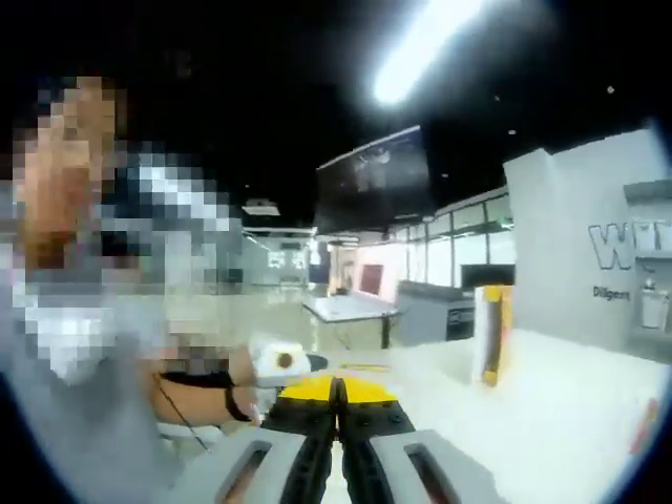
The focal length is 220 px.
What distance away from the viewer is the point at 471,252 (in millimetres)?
3457

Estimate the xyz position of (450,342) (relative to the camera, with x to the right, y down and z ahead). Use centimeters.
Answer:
(42.7, 27.3, 73.7)

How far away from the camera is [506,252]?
8.913 ft

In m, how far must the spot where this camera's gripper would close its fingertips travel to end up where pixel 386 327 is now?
0.828

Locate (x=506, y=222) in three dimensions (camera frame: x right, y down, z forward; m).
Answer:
(2.631, -0.773, 2.687)

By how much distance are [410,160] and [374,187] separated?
6.95 inches

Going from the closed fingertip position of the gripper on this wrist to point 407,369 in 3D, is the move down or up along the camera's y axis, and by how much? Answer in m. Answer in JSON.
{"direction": "down", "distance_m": 0.214}

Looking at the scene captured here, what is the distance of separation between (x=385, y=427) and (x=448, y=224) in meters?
4.655

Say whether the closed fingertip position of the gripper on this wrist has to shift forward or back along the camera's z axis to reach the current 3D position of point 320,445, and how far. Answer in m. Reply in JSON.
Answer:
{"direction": "back", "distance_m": 0.073}

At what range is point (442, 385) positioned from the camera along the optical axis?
43.5cm

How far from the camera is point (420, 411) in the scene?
1.140ft

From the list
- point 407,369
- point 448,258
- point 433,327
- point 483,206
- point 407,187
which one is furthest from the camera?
point 448,258

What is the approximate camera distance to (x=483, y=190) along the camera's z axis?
308.9cm

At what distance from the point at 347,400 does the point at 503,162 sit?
3504mm

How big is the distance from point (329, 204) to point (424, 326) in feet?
6.296

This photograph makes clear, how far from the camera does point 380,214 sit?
2.519 feet

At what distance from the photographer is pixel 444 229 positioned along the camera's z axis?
13.563ft

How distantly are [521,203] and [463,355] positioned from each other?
2643mm

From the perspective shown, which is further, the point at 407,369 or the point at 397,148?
the point at 397,148

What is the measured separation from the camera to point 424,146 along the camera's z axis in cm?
62.1

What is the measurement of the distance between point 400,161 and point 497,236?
3249 mm

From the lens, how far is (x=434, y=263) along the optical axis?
441.4cm

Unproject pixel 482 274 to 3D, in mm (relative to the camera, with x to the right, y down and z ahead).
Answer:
(2299, 54, 3021)

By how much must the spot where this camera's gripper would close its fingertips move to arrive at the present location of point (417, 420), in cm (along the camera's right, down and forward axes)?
(13.1, 21.6, 19.0)

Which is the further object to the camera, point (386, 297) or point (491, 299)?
point (386, 297)

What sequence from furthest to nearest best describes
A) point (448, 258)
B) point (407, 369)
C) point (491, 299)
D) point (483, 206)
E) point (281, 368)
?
point (448, 258) > point (483, 206) > point (407, 369) > point (491, 299) > point (281, 368)

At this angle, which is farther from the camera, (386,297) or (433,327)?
(433,327)
